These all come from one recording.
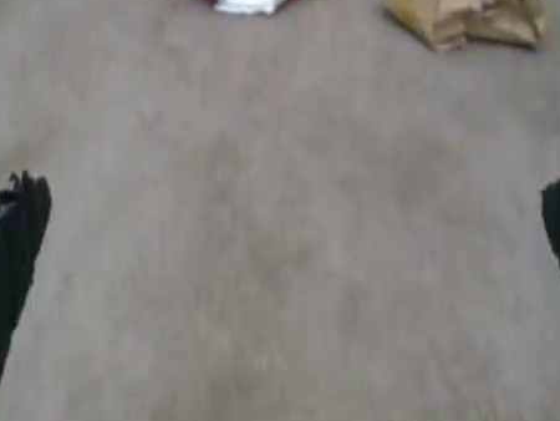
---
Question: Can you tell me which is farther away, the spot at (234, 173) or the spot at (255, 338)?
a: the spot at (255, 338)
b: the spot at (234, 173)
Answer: b

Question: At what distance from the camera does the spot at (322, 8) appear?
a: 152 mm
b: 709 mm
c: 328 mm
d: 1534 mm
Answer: b

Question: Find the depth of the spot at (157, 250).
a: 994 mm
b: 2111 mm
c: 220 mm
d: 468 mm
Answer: d

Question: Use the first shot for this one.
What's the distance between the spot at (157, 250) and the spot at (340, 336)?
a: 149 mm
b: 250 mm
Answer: a

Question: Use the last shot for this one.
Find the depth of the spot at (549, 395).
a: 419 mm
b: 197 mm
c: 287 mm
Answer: a

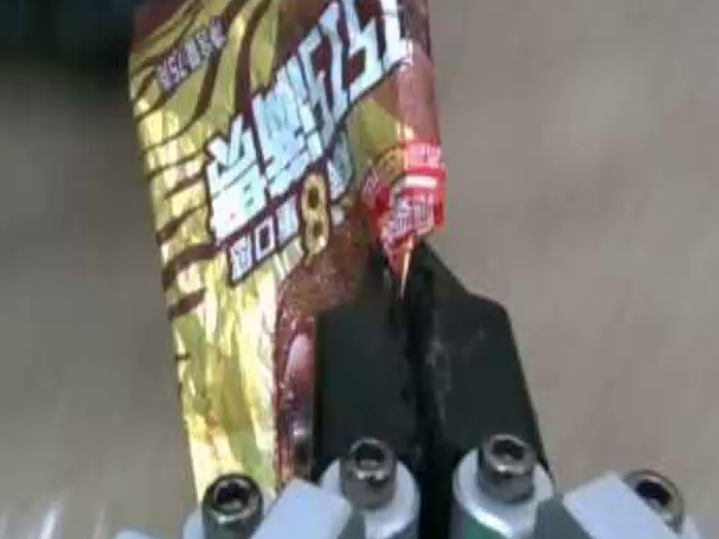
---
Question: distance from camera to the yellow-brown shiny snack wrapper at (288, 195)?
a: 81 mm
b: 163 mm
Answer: b

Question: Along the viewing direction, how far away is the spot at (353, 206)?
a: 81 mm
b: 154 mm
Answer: b

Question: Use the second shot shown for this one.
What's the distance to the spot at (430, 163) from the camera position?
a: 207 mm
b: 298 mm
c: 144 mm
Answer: c

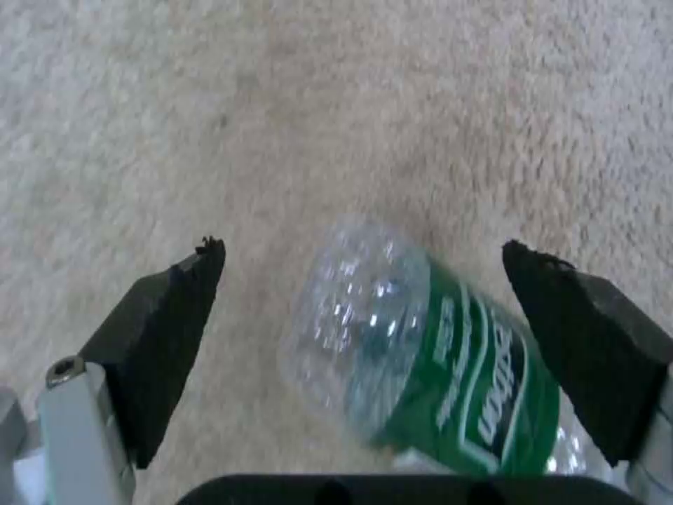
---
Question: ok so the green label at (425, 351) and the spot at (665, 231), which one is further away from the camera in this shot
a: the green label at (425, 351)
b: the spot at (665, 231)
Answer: b

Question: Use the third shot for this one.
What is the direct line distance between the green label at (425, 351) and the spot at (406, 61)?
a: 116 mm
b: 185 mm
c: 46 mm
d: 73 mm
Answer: a

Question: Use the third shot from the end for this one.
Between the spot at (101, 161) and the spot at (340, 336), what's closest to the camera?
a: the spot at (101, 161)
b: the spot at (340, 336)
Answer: b

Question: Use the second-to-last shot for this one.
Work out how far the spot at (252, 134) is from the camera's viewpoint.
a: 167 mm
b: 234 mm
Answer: a

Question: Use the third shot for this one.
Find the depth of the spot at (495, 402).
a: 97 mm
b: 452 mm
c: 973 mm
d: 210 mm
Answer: a

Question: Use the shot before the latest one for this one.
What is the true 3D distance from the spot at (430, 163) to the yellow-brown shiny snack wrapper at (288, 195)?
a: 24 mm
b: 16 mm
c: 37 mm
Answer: c

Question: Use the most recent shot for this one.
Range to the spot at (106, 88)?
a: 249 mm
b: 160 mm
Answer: b

